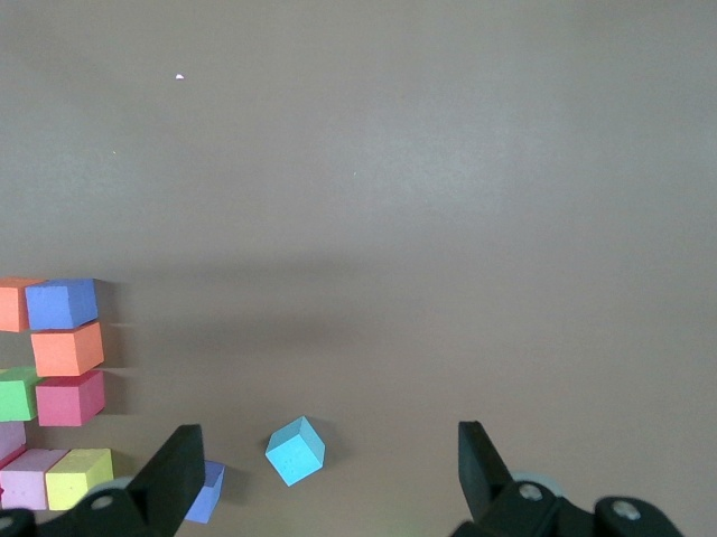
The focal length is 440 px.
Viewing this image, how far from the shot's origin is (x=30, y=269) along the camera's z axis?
2.081 ft

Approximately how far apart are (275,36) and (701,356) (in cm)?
77.3

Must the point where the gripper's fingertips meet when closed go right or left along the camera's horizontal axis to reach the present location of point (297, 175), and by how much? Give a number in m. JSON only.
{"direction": "left", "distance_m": 0.079}

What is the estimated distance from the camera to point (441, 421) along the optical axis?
0.666 m

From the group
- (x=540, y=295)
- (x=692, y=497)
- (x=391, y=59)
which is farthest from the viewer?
(x=692, y=497)

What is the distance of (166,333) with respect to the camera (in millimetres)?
648

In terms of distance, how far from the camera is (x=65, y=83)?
0.594m

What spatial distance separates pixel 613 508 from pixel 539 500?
15 mm

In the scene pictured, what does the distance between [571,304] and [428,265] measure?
0.221m

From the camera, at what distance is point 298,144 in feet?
1.982

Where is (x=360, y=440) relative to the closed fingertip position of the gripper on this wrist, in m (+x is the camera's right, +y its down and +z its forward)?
(0.009, 0.205, 0.508)

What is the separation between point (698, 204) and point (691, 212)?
0.014m

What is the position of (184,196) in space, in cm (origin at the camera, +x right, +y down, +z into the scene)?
(-25.2, -10.6, 61.6)

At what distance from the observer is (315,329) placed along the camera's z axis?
25.39 inches

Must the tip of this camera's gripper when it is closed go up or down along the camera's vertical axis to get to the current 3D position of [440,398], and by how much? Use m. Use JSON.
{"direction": "down", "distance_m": 0.137}

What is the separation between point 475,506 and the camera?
0.416 ft

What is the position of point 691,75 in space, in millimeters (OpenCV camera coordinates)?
(449, -265, 583)

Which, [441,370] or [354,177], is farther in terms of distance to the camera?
[441,370]

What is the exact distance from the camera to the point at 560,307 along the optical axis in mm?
636

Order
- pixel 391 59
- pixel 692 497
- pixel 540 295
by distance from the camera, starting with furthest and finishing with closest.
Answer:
pixel 692 497, pixel 540 295, pixel 391 59

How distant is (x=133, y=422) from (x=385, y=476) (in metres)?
0.404

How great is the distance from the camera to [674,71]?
1.913 ft

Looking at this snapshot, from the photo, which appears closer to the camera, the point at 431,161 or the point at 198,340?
the point at 431,161

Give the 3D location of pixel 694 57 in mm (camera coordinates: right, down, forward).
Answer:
(448, -287, 580)

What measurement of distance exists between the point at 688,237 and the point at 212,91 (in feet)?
2.315

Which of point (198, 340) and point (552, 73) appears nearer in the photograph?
point (552, 73)

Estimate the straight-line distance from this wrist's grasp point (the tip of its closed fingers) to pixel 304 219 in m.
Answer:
0.480
